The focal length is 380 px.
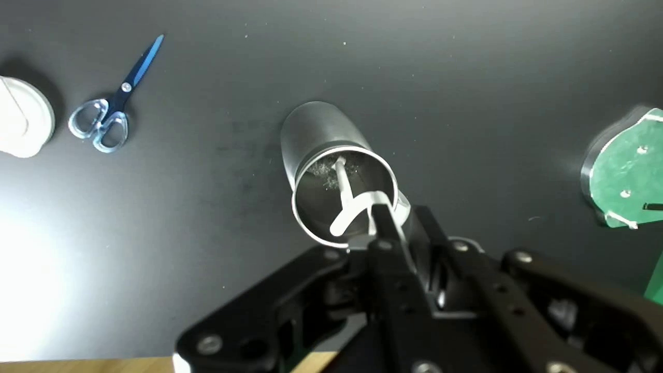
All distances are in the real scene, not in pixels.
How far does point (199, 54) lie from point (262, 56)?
0.08m

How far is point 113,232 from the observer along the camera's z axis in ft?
1.73

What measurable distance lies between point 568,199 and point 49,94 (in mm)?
744

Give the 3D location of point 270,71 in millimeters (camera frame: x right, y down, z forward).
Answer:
(-79, -148, 481)

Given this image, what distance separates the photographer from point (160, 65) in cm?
46.2

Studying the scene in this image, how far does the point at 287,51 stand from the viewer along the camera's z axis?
0.48 meters

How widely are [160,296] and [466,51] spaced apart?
0.56m

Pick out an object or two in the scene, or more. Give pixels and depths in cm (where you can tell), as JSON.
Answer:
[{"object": "white round lid", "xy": [23, 118], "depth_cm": 44.7}, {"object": "hook", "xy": [352, 212]}]

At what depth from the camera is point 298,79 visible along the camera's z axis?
0.49 metres

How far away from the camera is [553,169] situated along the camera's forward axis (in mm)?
587

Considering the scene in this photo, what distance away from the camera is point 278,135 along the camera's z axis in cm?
51.1

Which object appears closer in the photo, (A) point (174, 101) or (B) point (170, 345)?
(A) point (174, 101)

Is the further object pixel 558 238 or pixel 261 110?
pixel 558 238

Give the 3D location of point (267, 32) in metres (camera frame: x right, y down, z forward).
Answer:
(-0.081, -0.191, 0.465)

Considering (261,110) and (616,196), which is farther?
(616,196)

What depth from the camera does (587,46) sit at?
0.53 meters

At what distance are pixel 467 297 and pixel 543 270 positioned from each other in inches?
1.16

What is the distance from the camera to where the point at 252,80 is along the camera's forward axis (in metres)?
0.48
